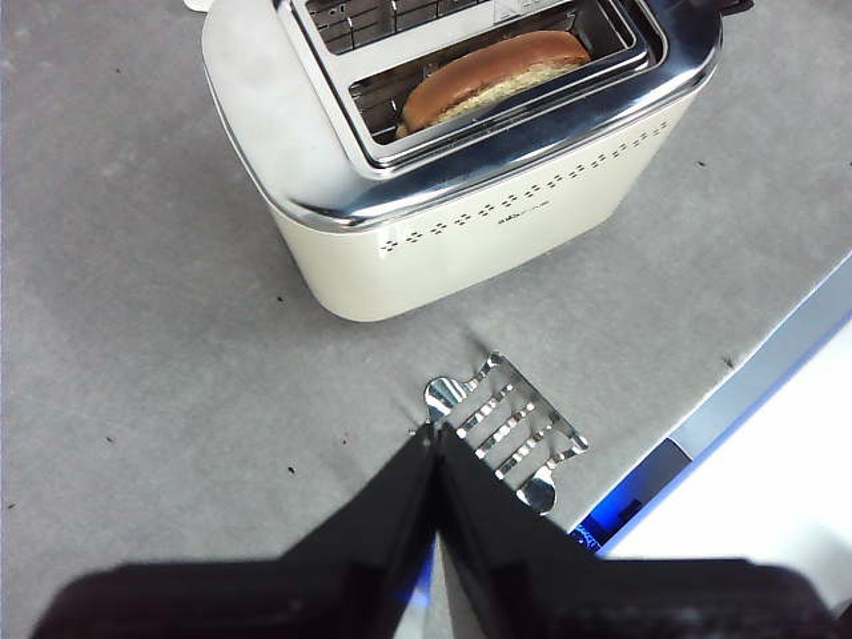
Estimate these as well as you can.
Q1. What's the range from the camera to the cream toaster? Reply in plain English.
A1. The cream toaster sits about 28.4 cm away.

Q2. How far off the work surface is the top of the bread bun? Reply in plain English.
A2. Its top is 17.9 cm up.

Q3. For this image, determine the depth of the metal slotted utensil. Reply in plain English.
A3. That's 42.9 cm.

